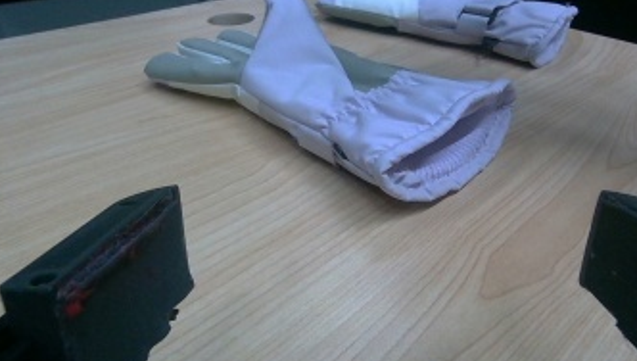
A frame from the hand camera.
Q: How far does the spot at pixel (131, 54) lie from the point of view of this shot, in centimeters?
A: 37.6 centimeters
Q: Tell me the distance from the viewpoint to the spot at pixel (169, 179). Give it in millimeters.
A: 221 millimeters
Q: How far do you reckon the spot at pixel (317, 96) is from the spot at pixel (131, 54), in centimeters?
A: 23.1 centimeters
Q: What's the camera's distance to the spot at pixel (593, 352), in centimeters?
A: 13.4 centimeters
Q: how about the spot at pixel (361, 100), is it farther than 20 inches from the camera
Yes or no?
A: no
